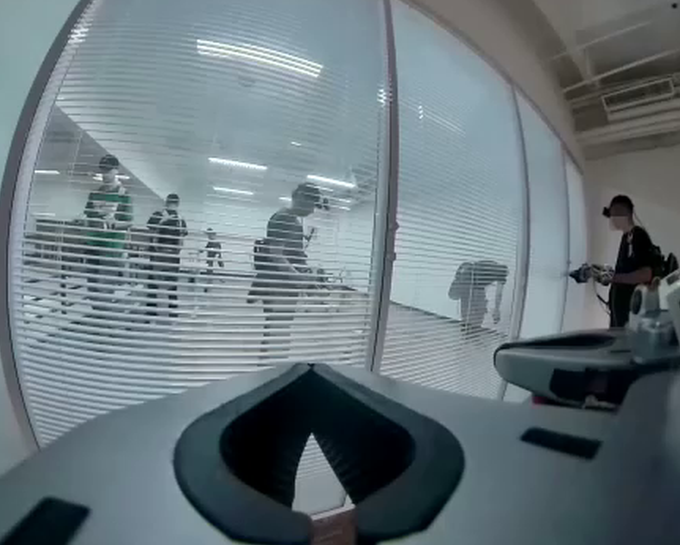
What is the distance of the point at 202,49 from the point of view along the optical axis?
0.416 m

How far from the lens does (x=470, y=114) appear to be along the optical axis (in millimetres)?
908

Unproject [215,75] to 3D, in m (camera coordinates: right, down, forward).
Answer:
(-0.310, -0.512, 0.446)

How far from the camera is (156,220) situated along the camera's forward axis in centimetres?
43.2

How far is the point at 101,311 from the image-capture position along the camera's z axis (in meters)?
0.384

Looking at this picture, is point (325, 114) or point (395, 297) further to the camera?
point (395, 297)

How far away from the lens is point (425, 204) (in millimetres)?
787

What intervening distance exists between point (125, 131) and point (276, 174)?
393 millimetres

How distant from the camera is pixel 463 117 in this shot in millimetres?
880

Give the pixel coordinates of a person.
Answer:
(622,269)

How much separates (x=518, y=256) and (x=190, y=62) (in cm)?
157.7

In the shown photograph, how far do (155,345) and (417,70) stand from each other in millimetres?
1264

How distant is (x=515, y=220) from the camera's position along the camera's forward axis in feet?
3.607

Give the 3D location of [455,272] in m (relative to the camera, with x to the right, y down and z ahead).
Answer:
(0.441, 0.004, 0.884)

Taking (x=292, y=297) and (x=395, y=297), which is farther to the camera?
(x=395, y=297)

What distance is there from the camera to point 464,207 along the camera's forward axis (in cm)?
89.0

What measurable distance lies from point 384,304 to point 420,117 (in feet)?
2.226

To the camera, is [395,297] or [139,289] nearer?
[139,289]
